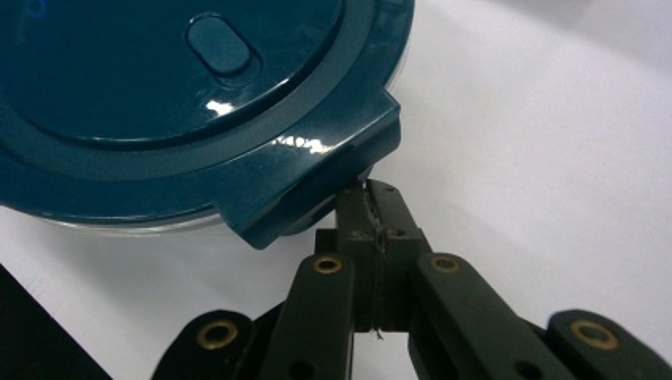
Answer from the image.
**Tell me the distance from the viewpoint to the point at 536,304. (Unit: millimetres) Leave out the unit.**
137

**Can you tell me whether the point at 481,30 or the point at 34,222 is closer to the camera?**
point at 34,222

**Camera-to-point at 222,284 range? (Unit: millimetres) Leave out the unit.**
142

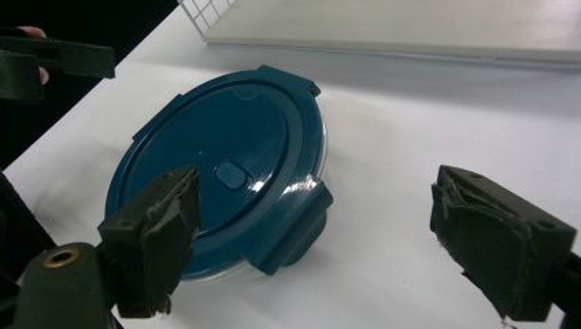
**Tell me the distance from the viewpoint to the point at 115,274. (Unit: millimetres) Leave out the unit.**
65

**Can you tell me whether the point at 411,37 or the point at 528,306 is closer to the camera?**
point at 528,306

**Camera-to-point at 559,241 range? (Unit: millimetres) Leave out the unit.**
60

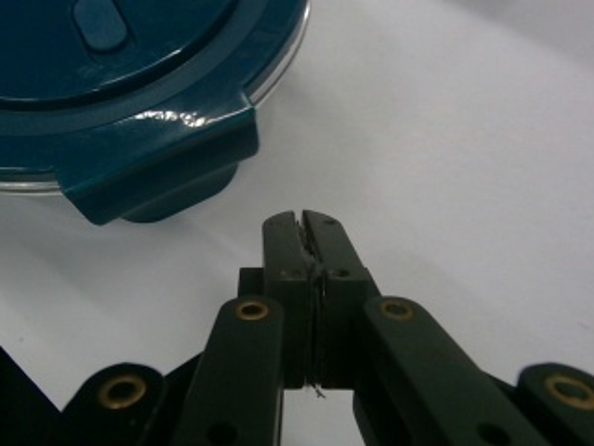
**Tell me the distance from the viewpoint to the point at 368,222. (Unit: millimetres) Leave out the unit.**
168

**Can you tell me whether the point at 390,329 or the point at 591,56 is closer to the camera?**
point at 390,329

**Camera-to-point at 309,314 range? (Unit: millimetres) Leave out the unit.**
77

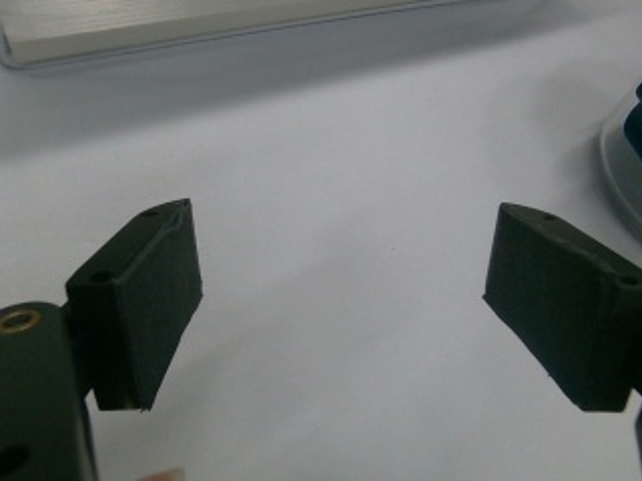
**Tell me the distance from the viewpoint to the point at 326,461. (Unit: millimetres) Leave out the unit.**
137

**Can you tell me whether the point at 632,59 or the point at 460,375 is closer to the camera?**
point at 460,375

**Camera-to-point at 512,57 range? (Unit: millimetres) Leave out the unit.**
288

